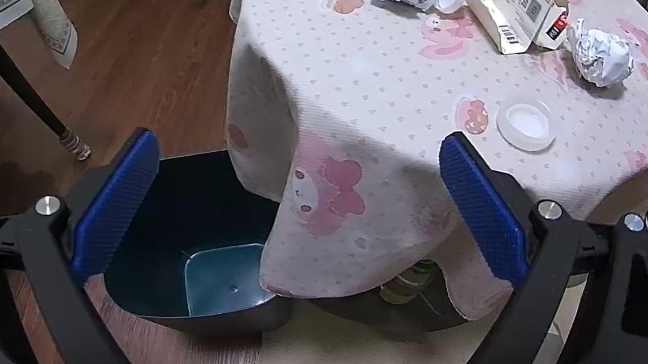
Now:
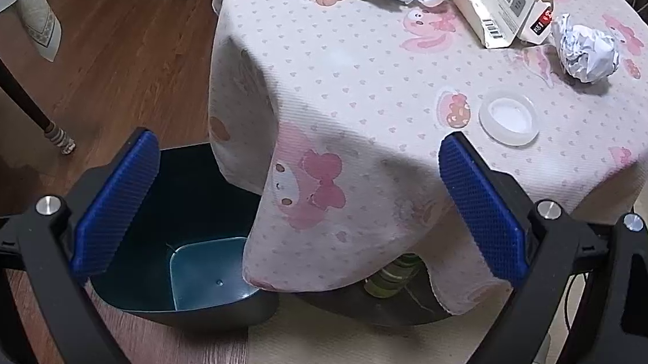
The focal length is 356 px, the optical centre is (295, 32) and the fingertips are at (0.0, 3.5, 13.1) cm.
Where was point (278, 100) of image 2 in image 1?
[297, 108]
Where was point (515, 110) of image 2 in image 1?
[532, 115]
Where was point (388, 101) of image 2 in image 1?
[407, 108]
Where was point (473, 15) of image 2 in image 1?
[489, 21]
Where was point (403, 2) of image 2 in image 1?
[421, 9]
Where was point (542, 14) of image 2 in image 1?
[557, 19]
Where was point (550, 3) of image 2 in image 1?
[565, 7]
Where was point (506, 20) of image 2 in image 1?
[522, 26]
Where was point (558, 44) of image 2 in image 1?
[573, 49]
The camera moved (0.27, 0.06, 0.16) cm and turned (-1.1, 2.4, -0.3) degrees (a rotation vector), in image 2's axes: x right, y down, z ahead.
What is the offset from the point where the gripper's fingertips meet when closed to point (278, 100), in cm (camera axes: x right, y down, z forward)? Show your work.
Match in image 1: (297, 108)
Lens distortion: small
Without the rotation = (297, 108) rotated by (1.1, -2.4, 0.3) degrees = (282, 101)
Parallax in x = 282 - 278 = 4 px, too small to triangulate
Estimated depth: about 20.2 cm
Right of the camera = (x - centre x) * depth / focal length = (278 - 295) * 20.2 / 356 = -1.0 cm
Down from the camera = (y - centre y) * depth / focal length = (100 - 32) * 20.2 / 356 = 3.9 cm
From the fingertips = (right, down, depth) - fingertips = (-1.0, 3.9, 20.2) - (0.0, 3.5, 13.1) = (-1.0, 0.4, 7.1) cm
Between the fingers? no
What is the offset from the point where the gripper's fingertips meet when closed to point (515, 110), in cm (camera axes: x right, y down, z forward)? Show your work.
Match in image 1: (532, 115)
Lens distortion: too large to triangulate
Estimated depth: about 18.1 cm
Right of the camera: about 13.2 cm
Down from the camera: about 4.7 cm
From the fingertips = (right, down, depth) - fingertips = (13.2, 4.7, 18.1) - (0.0, 3.5, 13.1) = (13.2, 1.2, 5.0) cm
Between the fingers? no
